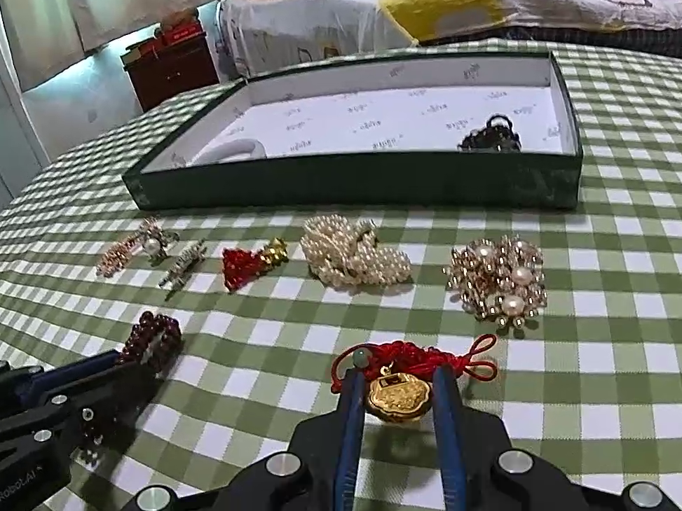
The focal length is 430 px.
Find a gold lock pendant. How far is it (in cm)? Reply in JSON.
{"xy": [399, 397], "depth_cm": 11.7}
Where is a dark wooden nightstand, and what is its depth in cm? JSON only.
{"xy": [181, 66], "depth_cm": 182.6}
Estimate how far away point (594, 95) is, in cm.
33.9
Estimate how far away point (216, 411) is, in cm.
16.1
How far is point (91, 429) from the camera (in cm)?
14.9
